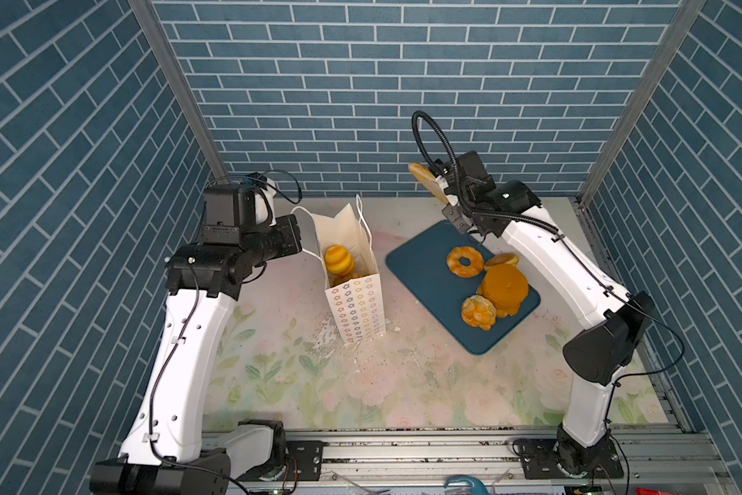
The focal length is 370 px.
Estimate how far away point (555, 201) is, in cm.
126.0
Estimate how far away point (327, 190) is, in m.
1.278
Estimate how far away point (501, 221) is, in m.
0.558
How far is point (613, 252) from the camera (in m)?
1.137
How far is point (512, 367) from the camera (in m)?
0.881
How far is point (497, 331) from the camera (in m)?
0.926
